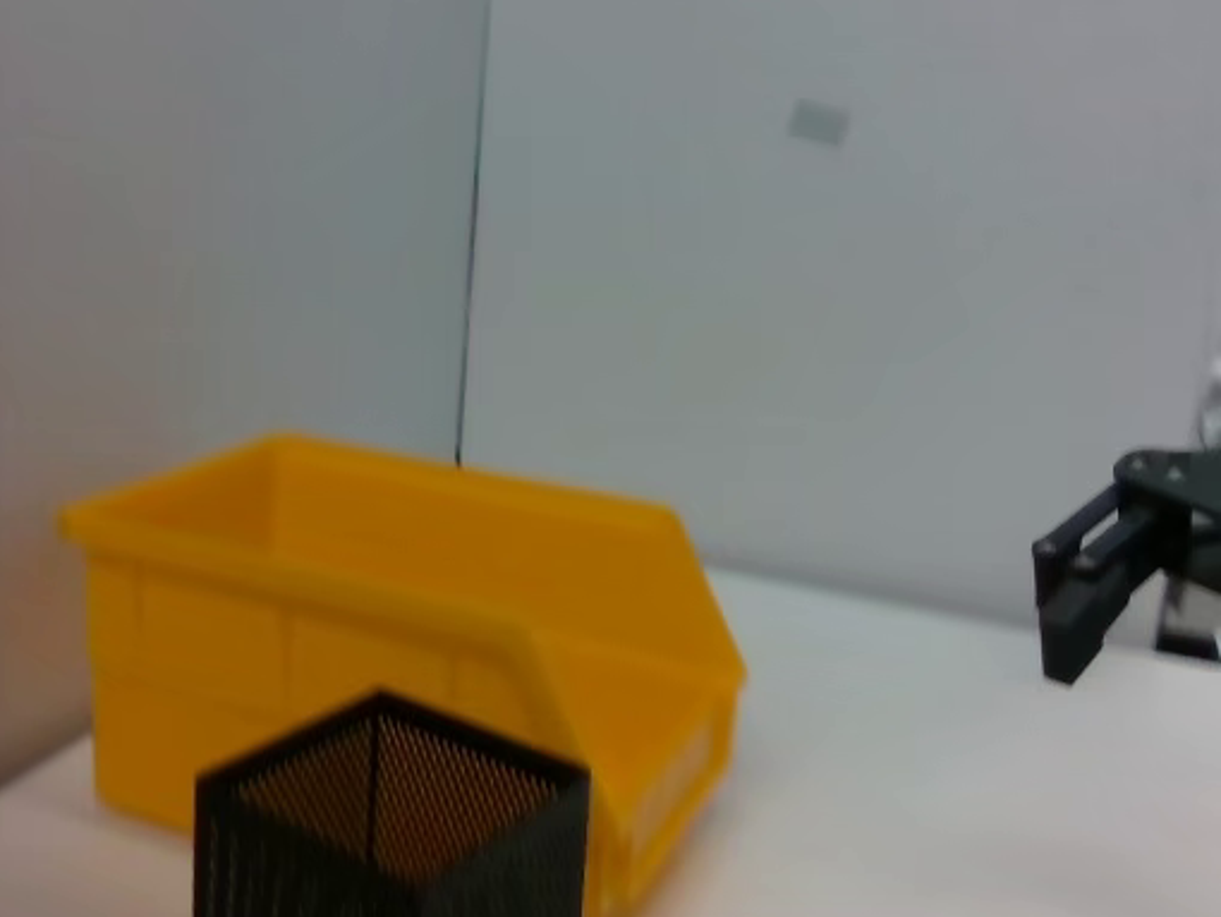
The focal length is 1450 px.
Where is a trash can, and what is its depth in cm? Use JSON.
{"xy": [410, 594], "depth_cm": 46.5}
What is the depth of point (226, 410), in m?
0.680
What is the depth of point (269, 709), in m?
0.492
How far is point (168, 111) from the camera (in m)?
0.609
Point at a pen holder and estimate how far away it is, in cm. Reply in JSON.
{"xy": [389, 824], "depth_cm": 40.9}
